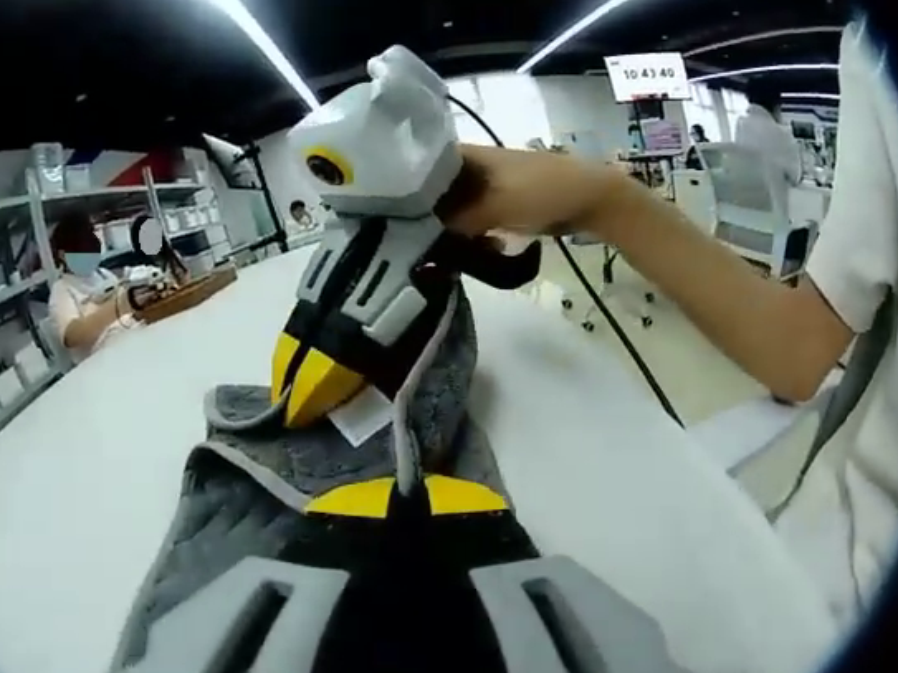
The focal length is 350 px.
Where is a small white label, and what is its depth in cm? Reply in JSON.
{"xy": [359, 419], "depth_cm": 17.4}
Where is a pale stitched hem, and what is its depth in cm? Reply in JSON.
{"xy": [257, 475], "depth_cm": 13.4}
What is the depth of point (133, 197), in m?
2.477
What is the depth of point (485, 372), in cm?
22.5
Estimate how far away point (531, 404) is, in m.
0.182
